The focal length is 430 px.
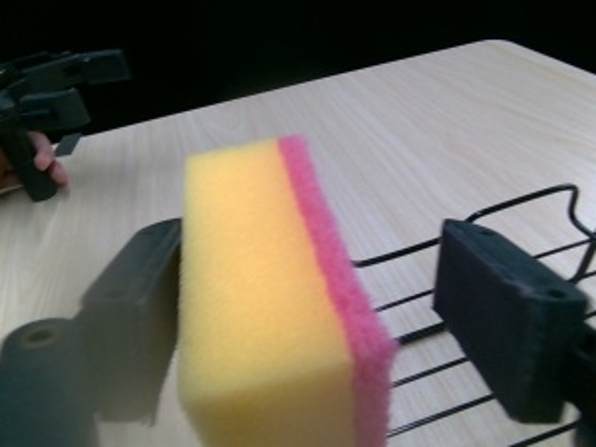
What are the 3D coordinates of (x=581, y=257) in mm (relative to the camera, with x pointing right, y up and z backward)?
(161, -19, -254)

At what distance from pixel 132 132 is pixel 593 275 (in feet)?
1.374

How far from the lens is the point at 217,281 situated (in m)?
0.062

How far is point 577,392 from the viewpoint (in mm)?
72

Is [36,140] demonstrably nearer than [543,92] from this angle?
Yes

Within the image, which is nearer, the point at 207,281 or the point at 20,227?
the point at 207,281

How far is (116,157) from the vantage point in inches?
16.29

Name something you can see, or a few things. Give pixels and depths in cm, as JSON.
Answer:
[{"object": "sponge", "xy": [271, 302], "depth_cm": 5.8}]

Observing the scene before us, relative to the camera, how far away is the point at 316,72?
0.814m

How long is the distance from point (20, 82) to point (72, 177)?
0.325 feet

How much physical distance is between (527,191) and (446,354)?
15.1cm

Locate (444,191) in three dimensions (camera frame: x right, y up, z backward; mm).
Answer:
(104, 23, -315)

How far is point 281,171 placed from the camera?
0.273 ft

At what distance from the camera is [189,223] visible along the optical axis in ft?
0.244

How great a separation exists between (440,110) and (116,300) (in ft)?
1.308

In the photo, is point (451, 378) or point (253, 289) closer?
point (253, 289)

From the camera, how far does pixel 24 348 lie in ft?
0.194

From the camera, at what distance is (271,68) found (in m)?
0.778
